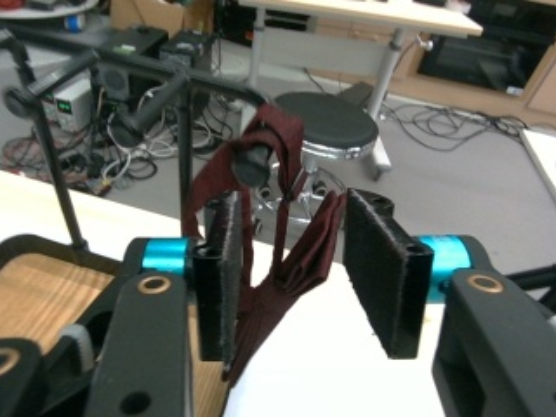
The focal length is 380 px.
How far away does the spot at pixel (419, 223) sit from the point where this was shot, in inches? 57.8 inches
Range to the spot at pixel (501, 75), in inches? 86.4 inches
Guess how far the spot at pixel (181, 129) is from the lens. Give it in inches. 7.3 inches
